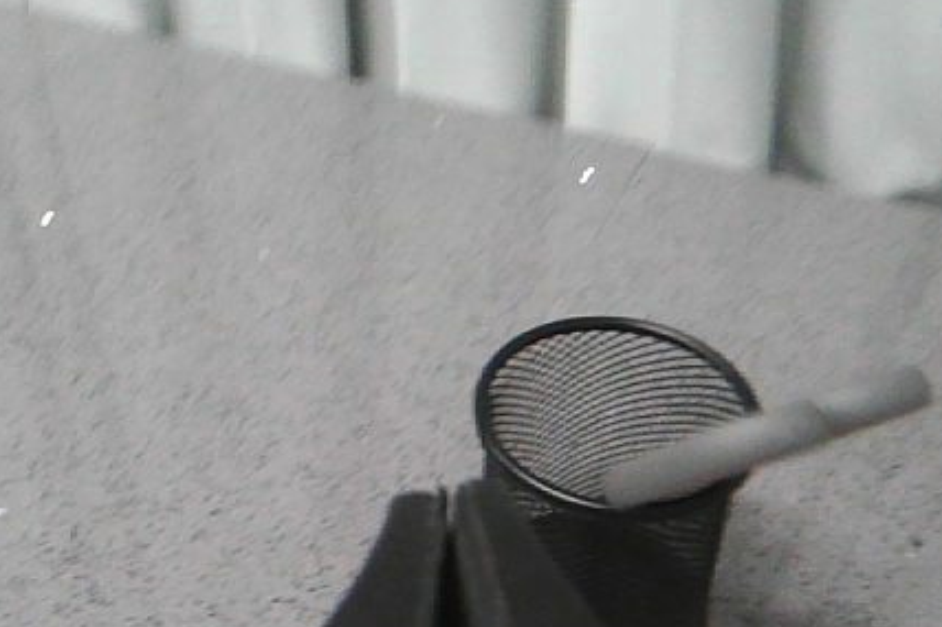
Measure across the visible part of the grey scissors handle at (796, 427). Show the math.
Real span ≈ 8.5 cm
Opposite edges: (603, 495), (927, 382)
Apparent span = √((927 − 603)² + (495 − 382)²) = 343 px
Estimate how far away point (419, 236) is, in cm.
58.1
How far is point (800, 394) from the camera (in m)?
0.484
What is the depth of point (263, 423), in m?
0.463
